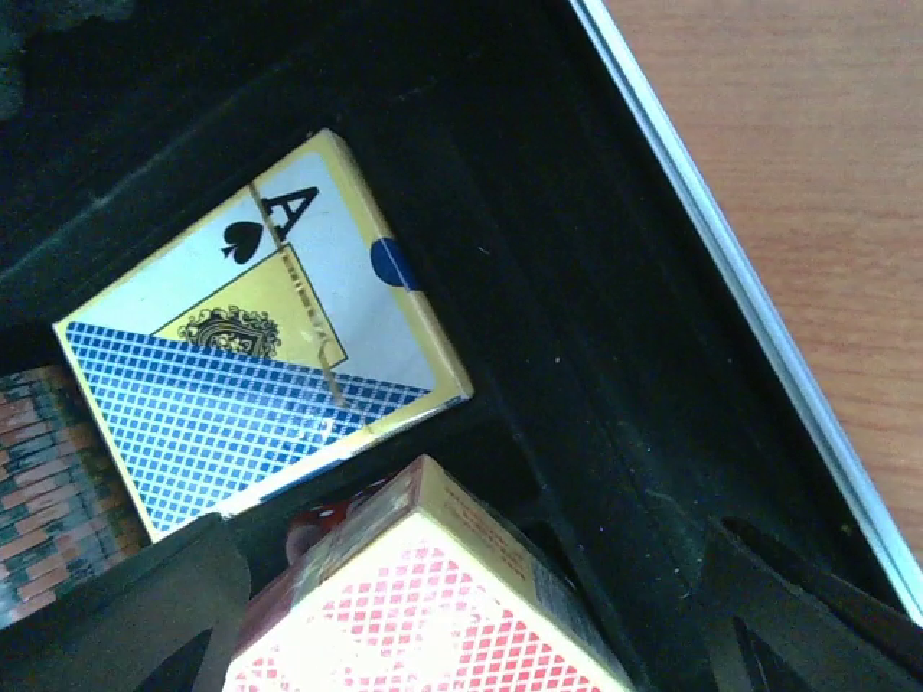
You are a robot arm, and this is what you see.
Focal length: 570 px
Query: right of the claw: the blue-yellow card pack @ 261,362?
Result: no
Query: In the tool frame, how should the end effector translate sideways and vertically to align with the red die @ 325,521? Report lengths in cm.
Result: 3.4 cm left, 2.3 cm down
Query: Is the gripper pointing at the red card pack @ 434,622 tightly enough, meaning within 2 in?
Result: yes
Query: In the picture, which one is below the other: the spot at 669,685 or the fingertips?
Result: the spot at 669,685
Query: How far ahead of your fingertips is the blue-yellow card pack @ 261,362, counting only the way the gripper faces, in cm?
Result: approximately 4.0 cm
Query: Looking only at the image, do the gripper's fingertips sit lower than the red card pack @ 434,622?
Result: no
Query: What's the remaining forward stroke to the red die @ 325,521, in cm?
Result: approximately 3.0 cm
